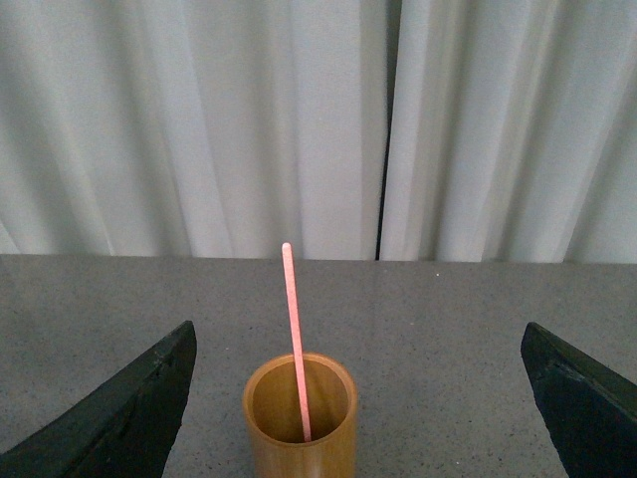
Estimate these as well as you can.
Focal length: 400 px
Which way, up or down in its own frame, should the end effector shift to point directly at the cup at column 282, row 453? Down
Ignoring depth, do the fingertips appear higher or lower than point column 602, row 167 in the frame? Lower
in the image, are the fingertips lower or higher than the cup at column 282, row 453 Higher
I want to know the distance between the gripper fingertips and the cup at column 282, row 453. Approx. 0.187 m
